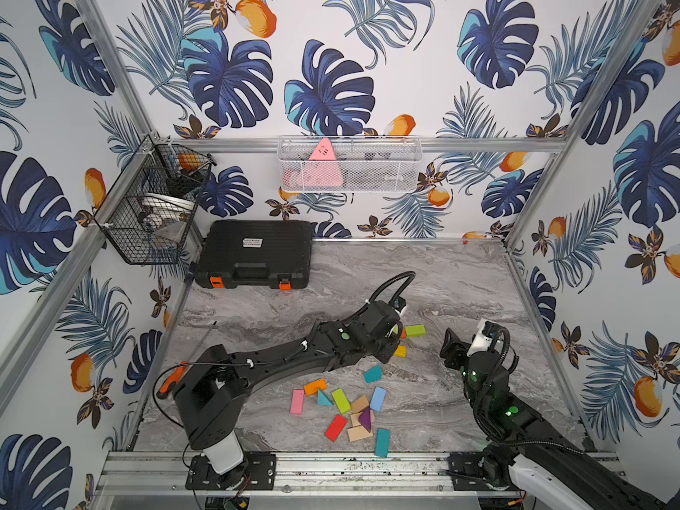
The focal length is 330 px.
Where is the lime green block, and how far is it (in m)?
(344, 406), 0.849 m
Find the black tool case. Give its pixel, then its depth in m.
(241, 254), 1.121 m
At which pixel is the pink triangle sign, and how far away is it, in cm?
(324, 151), 90.1 cm
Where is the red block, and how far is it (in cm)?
(333, 431), 82.2 cm
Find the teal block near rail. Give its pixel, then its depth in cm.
(382, 444), 80.1 cm
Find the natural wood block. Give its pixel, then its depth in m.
(356, 432), 0.811 m
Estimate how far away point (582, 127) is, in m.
0.897
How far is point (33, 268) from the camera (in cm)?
58.6
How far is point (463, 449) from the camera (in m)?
0.797
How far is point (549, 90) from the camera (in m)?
0.855
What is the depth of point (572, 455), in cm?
52.0
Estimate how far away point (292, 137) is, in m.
0.945
